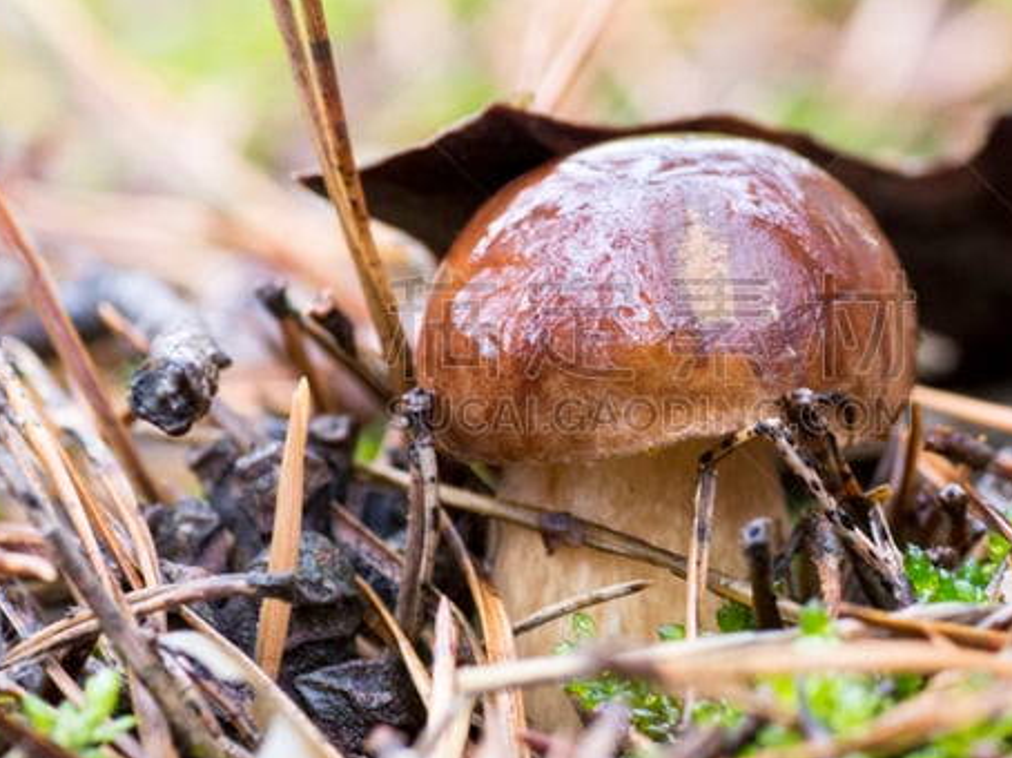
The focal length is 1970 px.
Camera-to-mushroom near (654, 348) range? No need to be exact. 16 centimetres
Camera-to-spot at pixel (618, 567) range? No need to be exact. 18 centimetres
Camera-to-white mushroom stem near (631, 513) range? No need to be exact. 18 centimetres
